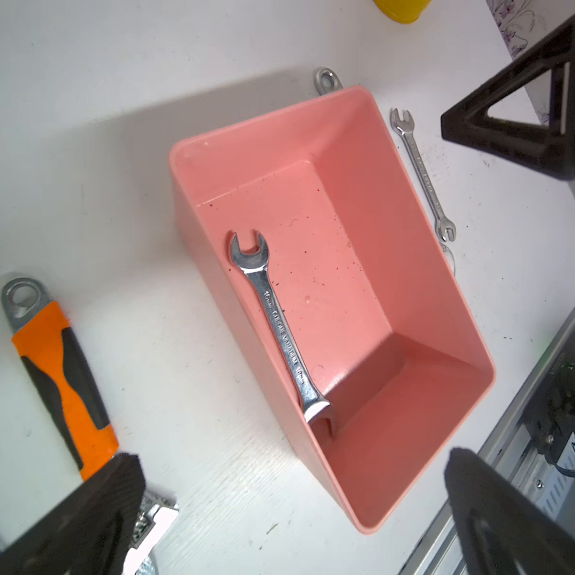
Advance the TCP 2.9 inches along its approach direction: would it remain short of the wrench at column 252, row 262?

Yes

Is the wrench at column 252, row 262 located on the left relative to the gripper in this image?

Yes

